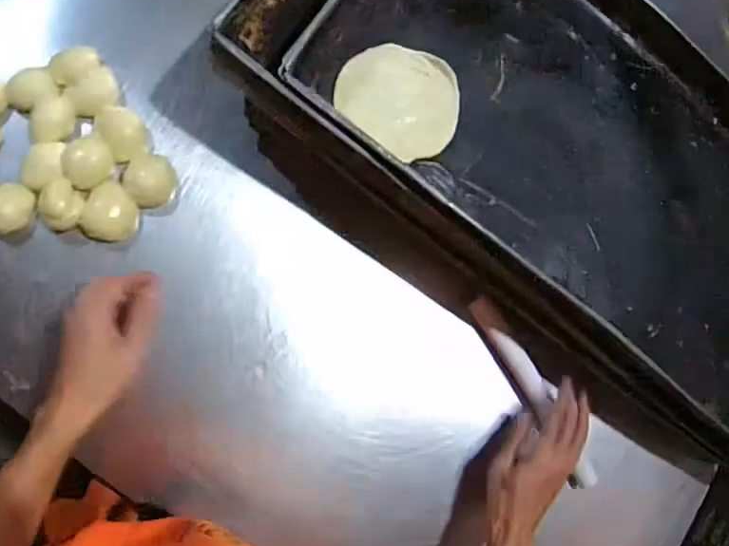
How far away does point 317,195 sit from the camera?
583 mm

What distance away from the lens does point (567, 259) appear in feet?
1.890

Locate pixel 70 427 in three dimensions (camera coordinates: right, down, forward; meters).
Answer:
(-0.223, 0.128, 0.407)

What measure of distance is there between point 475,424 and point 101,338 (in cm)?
40.4

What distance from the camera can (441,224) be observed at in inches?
20.81

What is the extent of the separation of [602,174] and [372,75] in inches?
10.74

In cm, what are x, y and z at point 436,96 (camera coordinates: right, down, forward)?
(7.8, -17.1, 56.6)

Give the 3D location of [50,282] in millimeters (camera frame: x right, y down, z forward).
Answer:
(-310, 13, 523)

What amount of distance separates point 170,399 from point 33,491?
7.07 inches

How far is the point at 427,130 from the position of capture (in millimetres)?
560

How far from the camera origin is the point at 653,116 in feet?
2.067

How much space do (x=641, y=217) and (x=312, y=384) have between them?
40.4 centimetres

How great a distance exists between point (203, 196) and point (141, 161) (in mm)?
73

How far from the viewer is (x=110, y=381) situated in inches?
17.11

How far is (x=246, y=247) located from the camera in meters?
0.576

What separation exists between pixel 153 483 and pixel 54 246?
0.863 ft

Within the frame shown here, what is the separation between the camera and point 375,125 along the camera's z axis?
55.0cm

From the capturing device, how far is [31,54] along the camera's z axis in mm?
546
